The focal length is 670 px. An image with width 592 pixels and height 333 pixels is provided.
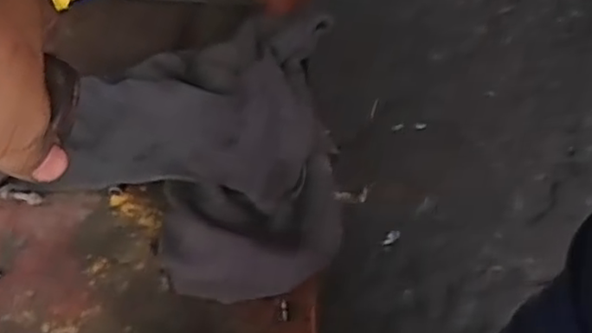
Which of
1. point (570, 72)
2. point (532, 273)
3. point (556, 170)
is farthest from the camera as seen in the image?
point (570, 72)

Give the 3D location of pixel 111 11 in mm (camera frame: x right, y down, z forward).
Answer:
(-213, -179, 777)

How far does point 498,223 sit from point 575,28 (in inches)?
22.11

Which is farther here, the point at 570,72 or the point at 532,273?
the point at 570,72

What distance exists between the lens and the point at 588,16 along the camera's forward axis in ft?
4.705

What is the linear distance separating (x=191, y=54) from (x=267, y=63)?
92mm

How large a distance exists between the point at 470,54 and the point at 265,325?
980mm

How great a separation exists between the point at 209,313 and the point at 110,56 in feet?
1.165

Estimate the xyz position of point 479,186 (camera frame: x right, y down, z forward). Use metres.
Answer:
(0.321, 0.035, 1.169)

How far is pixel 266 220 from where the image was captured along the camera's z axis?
1.938ft

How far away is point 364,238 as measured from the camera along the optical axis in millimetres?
1101

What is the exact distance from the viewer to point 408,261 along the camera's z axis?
3.563 feet

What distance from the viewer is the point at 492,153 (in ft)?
3.960

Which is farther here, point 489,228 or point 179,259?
point 489,228

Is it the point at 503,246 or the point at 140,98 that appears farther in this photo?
the point at 503,246

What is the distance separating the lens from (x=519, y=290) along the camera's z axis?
1040 mm

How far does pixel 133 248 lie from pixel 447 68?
916 mm

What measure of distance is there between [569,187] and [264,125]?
28.42 inches

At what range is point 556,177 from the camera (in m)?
1.157

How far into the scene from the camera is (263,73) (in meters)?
0.655

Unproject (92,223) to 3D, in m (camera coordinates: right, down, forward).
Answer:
(-0.187, 0.052, 0.626)

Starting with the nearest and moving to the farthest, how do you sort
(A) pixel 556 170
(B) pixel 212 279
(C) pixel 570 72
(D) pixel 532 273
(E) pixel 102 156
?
(B) pixel 212 279 < (E) pixel 102 156 < (D) pixel 532 273 < (A) pixel 556 170 < (C) pixel 570 72

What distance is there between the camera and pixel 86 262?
0.607 meters
